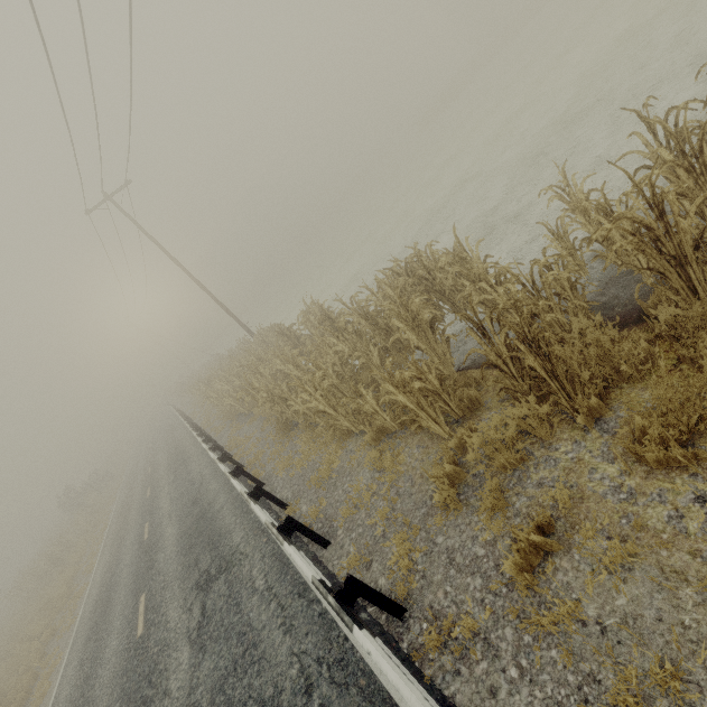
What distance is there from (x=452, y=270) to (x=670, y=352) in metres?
3.58

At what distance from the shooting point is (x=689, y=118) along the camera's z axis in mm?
7153

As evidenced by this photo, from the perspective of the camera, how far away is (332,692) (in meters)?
3.95

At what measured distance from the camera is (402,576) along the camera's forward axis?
4518 mm

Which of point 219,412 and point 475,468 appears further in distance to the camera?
point 219,412

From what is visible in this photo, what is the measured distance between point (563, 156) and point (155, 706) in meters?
15.6

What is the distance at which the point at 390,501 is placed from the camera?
18.3ft

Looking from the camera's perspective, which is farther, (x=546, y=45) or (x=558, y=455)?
(x=546, y=45)

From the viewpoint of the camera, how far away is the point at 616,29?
15.5 metres

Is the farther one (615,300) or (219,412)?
(219,412)

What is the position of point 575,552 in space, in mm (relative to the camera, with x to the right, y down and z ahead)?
(2056, 1849, 3331)

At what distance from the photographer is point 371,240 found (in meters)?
25.5

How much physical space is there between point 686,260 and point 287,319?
89.0 feet

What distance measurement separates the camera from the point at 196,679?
18.7ft

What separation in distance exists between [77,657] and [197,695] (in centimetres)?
853

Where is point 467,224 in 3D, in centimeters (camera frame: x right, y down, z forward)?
(394, -445, 1238)

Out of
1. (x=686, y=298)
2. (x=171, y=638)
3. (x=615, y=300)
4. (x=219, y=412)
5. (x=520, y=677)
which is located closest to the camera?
(x=520, y=677)

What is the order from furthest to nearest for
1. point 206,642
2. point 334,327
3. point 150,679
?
point 334,327 > point 150,679 > point 206,642

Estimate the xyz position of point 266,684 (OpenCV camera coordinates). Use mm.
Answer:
(-1138, 4299, 4669)

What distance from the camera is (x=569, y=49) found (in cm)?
1998

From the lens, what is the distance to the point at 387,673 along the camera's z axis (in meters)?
2.81

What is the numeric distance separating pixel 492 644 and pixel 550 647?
1.77 feet

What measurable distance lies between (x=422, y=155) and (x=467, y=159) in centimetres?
1972
